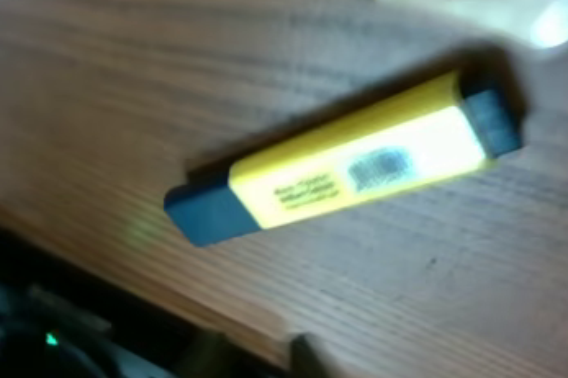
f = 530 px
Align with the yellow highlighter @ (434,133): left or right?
right
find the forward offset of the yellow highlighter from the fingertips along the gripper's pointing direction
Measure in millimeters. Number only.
53
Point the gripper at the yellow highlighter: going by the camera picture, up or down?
up
